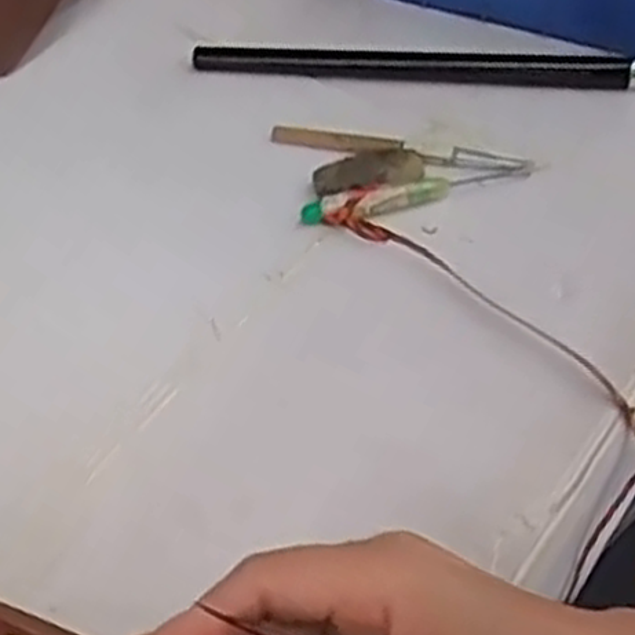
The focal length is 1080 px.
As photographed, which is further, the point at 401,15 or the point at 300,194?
the point at 401,15

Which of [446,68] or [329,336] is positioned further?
[446,68]

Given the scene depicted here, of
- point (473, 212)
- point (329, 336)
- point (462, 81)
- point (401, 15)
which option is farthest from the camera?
point (401, 15)

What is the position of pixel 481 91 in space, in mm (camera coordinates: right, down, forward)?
(86, -119, 574)

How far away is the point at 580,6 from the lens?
0.604 m

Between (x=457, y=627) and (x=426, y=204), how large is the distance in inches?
9.92

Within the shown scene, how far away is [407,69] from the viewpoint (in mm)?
577

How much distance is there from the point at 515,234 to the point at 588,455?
0.379 feet

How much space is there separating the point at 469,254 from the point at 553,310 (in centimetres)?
4.7

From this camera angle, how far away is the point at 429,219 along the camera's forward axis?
0.500 m

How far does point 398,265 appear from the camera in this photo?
0.480m

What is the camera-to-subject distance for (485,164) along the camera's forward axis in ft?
1.710

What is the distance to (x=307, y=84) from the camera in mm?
584

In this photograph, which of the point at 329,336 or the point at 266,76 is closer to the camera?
the point at 329,336

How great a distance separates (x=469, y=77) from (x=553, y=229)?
0.417ft

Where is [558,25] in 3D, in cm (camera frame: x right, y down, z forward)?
(13.8, -16.8, 62.7)

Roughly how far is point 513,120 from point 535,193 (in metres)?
0.087

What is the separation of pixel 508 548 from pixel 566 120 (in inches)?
10.62

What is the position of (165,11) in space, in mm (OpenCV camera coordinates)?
(-88, -178, 626)

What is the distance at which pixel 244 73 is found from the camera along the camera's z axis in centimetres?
59.1

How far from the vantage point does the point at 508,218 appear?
1.632 feet

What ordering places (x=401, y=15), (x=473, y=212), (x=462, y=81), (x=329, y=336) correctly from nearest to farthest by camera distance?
1. (x=329, y=336)
2. (x=473, y=212)
3. (x=462, y=81)
4. (x=401, y=15)

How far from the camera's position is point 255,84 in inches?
23.32
